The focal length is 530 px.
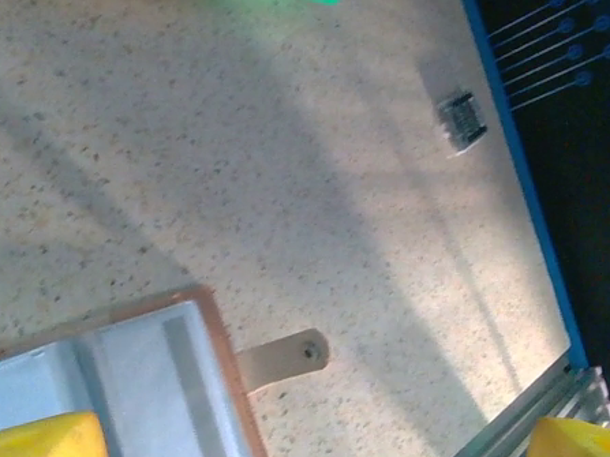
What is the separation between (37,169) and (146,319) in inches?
3.14

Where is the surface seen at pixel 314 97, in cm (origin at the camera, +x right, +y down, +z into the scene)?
(0.7, -9.6, 39.3)

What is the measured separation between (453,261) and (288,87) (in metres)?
0.222

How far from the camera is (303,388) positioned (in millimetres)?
303

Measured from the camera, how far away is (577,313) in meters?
0.702

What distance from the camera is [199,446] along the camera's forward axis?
23.4cm

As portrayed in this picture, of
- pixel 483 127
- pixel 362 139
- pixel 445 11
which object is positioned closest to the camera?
pixel 362 139

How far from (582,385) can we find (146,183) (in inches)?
23.47

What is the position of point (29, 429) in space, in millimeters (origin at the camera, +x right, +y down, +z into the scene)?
(-44, 32, 82)

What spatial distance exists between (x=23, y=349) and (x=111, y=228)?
0.066m

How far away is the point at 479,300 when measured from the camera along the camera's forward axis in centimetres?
49.6

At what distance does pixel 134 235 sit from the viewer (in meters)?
0.254

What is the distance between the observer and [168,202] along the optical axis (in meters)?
0.274

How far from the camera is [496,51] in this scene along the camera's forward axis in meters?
0.756

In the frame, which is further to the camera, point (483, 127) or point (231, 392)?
point (483, 127)

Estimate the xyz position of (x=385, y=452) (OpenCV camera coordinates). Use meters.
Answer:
(0.052, 0.146, 0.339)

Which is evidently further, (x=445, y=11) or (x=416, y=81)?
(x=445, y=11)

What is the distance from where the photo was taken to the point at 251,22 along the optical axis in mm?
365

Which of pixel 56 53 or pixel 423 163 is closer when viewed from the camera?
pixel 56 53

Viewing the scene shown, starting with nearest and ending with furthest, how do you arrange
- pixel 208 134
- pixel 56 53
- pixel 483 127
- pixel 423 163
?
pixel 56 53 → pixel 208 134 → pixel 423 163 → pixel 483 127

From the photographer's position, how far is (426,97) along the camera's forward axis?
534 millimetres

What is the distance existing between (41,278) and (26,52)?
10.4 centimetres

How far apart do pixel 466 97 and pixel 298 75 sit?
0.271m
